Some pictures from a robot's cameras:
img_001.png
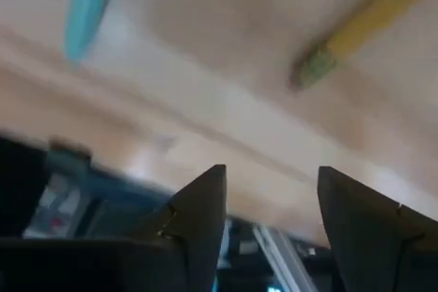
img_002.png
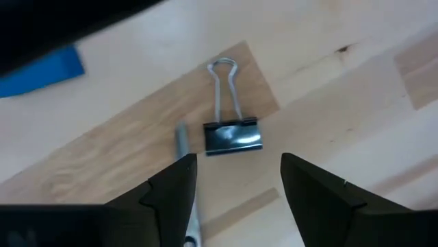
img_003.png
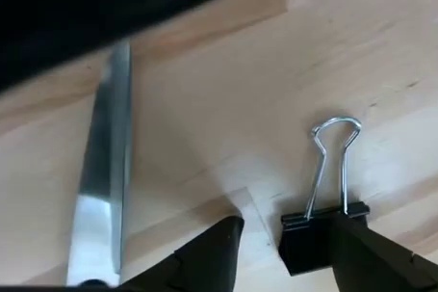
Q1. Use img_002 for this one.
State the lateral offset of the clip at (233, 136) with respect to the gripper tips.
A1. left by 0.1 inches

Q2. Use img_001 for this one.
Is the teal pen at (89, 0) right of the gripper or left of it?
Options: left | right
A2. left

